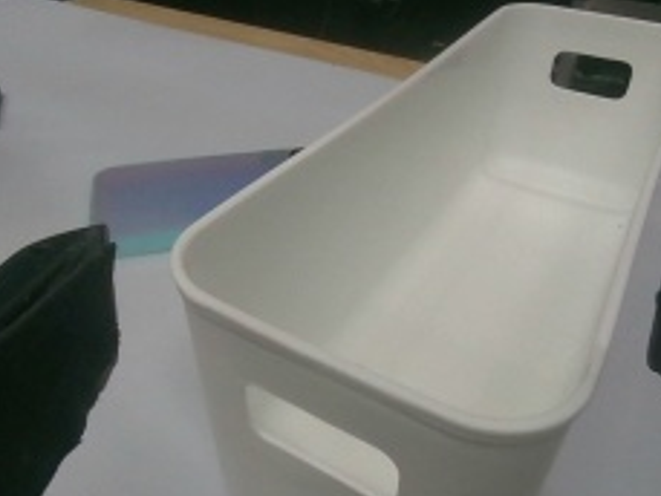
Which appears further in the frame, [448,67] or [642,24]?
[642,24]

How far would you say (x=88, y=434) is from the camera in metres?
0.22

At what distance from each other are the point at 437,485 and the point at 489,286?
0.17m

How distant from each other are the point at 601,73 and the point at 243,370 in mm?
2165

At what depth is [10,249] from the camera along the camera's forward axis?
30.5cm

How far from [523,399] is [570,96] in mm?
182

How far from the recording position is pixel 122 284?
28.7 cm

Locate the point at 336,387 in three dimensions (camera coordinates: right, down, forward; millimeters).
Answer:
(1, 28, 126)

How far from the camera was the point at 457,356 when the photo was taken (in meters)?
0.26

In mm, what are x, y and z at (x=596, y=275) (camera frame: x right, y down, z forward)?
(124, 13, 296)

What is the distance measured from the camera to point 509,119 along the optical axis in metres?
0.36

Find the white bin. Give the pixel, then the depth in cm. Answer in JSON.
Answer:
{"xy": [460, 312], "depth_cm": 27.4}

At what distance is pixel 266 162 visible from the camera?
37.8 centimetres

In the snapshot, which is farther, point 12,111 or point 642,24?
point 12,111

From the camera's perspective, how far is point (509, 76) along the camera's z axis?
343 mm

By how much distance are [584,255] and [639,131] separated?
76mm

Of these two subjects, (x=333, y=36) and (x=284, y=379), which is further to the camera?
(x=333, y=36)

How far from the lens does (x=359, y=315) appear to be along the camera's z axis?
0.27 metres
